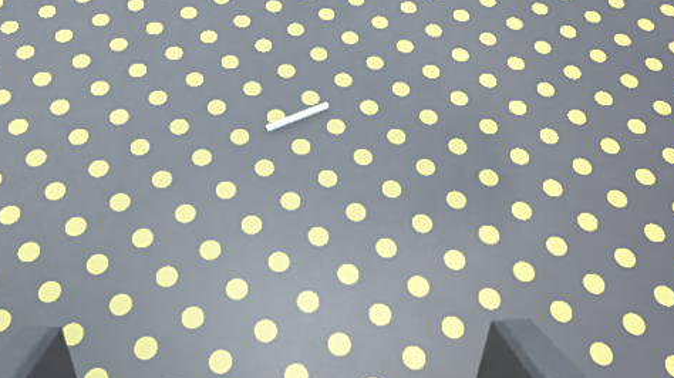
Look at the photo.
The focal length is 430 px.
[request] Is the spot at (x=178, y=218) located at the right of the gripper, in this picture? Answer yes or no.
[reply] No
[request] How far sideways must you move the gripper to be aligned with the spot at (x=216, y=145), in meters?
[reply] 0.027 meters left
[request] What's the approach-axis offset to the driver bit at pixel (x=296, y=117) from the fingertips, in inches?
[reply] 5.1 inches
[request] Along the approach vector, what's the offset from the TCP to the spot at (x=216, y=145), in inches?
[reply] 4.7 inches
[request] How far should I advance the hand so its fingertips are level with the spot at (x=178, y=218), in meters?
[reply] 0.092 meters
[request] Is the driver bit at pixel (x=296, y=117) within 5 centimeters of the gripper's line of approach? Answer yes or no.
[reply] Yes
